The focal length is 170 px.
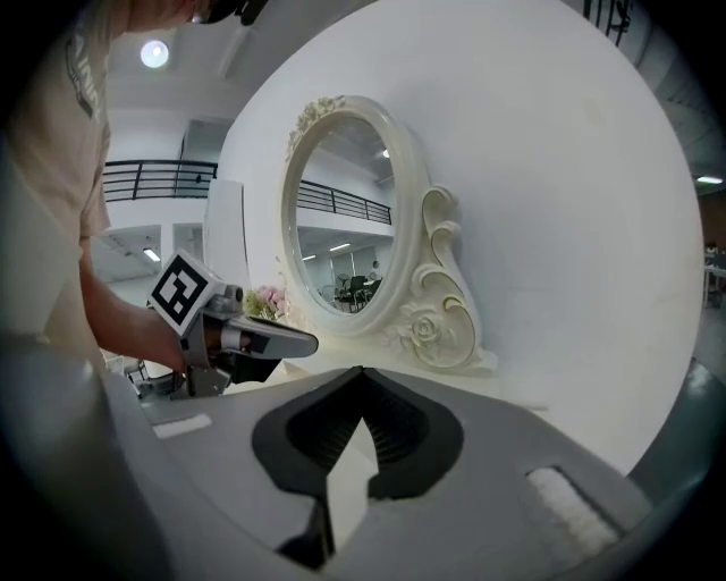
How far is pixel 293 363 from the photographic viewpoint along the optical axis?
1.364ft

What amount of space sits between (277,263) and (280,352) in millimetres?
538

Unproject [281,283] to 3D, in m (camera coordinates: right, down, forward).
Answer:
(-0.316, -0.002, 0.629)

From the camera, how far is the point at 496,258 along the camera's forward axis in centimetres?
24.5

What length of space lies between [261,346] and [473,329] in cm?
28.4

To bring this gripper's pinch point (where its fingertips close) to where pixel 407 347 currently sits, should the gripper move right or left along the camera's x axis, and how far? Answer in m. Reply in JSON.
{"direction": "right", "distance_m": 0.094}

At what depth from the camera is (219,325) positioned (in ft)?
0.47

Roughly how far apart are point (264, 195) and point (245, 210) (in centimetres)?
43.8

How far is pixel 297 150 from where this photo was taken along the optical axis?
1.523 feet

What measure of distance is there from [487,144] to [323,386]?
0.40 m

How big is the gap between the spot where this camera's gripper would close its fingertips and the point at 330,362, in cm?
34.5

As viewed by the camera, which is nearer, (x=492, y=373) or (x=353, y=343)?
(x=492, y=373)

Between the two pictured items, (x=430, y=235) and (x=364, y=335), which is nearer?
(x=430, y=235)

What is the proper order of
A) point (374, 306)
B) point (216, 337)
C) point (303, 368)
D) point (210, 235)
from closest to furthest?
point (216, 337) < point (374, 306) < point (303, 368) < point (210, 235)

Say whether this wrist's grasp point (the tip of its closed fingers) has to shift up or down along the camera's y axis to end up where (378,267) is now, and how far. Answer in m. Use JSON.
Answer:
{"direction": "up", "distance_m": 0.089}

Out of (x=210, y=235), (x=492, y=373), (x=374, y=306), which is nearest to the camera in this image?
(x=492, y=373)

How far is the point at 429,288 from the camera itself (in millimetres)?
276

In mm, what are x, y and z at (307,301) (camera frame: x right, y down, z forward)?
(-177, 56, 532)

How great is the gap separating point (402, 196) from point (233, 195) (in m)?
1.35

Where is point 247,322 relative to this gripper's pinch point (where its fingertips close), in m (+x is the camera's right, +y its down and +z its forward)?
(-0.116, -0.011, 0.054)

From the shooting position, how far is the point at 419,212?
0.847 ft

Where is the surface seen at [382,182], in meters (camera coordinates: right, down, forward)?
(0.041, -0.214, 0.331)

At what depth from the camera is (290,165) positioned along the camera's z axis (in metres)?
0.49

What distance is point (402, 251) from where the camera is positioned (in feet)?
0.94

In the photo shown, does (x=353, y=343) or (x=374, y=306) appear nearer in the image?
(x=374, y=306)

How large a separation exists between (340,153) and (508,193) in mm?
410

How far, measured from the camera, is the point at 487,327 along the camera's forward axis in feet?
0.87
